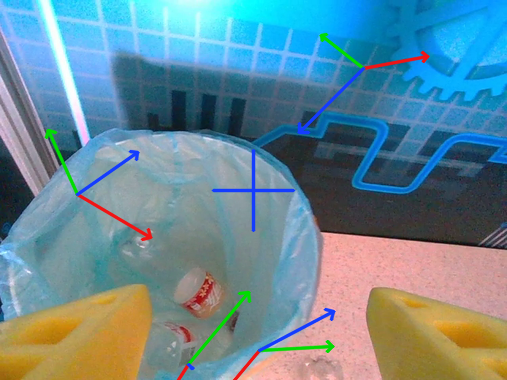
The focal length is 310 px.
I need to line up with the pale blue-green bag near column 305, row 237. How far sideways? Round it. 4 cm right.
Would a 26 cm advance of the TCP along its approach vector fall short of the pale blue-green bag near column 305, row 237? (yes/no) No
